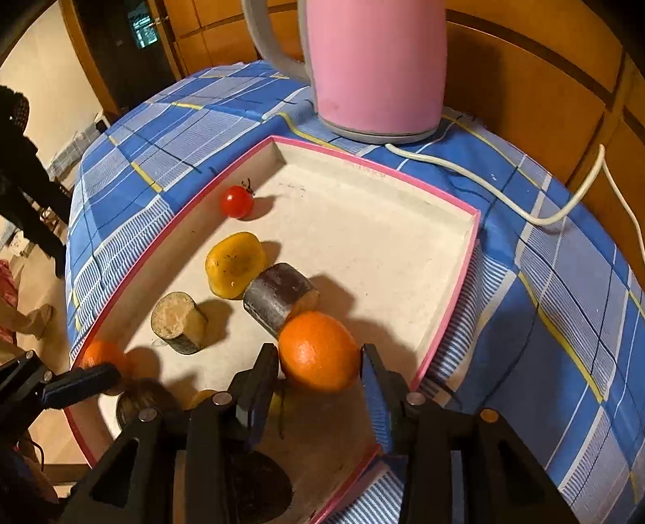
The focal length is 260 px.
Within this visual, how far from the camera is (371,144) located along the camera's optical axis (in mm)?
241

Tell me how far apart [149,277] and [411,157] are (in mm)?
245

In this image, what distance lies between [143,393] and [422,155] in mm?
284

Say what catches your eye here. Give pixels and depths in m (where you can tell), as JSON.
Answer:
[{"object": "orange", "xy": [320, 351], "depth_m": 0.103}, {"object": "white cord", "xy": [531, 219]}]

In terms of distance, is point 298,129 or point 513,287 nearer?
point 513,287

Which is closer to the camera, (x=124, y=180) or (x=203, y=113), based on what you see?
(x=124, y=180)

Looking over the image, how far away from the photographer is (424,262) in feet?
0.53

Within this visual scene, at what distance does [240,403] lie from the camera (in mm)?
70

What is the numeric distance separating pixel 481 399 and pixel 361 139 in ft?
0.80

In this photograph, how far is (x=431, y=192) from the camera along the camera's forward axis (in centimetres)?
16.2

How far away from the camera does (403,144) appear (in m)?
0.23

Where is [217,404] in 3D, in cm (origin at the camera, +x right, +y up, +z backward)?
(-3.4, -4.5, -6.8)

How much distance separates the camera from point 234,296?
0.505 ft

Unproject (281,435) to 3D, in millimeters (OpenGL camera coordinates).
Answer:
(-22, -93, -114)

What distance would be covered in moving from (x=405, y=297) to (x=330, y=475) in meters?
0.11

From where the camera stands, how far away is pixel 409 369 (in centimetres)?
12.8

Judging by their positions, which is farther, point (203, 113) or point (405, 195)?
point (203, 113)

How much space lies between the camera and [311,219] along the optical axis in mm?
189
